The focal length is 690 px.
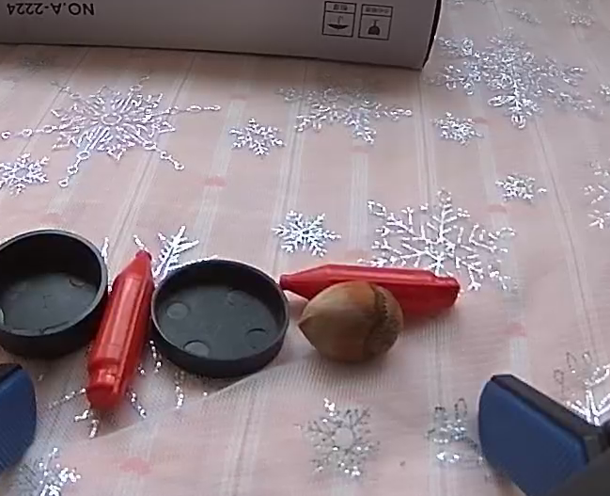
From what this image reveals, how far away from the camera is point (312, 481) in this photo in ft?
0.472

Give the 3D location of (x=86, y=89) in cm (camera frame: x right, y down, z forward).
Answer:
(-8.0, -5.8, 24.6)

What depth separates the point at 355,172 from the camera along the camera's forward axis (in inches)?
8.84

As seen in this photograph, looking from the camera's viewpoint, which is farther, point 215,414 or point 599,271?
point 599,271

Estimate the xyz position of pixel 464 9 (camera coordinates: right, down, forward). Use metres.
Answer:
(0.080, -0.116, 0.325)

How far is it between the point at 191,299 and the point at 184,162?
2.38 inches

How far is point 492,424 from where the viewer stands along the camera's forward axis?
142mm

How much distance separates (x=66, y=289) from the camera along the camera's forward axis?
0.172 metres

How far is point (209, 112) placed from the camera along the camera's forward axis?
24.1 centimetres

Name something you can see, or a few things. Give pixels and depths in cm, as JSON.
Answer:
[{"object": "table", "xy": [554, 139], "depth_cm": 24.7}, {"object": "box", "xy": [102, 12], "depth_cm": 25.7}]

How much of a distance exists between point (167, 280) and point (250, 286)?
21 millimetres

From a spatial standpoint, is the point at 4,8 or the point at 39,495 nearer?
the point at 39,495

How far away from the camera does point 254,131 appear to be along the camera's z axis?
236mm

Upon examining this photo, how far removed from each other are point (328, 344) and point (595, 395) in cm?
7.0

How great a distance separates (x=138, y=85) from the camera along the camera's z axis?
250mm

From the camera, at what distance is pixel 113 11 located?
25.7cm

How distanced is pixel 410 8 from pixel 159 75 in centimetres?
9.9

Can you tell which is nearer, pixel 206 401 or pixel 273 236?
pixel 206 401
